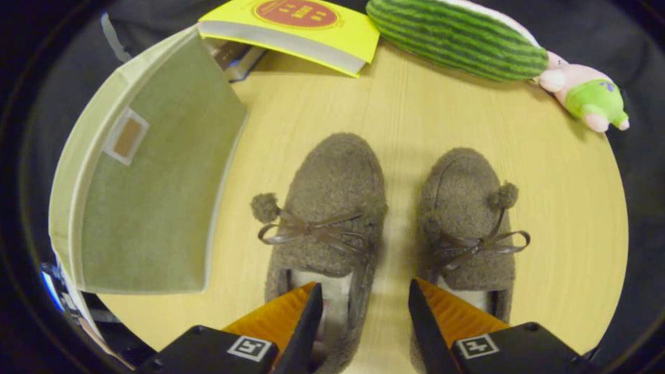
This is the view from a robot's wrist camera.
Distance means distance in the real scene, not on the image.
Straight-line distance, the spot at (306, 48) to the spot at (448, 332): 0.352 m.
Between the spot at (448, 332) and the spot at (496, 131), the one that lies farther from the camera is the spot at (496, 131).
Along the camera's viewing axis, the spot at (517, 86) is 0.261 m out.
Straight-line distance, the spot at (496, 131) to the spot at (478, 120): 0.029 m.
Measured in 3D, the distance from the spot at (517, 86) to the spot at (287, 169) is 0.405 m.
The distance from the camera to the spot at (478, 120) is 0.239 m.
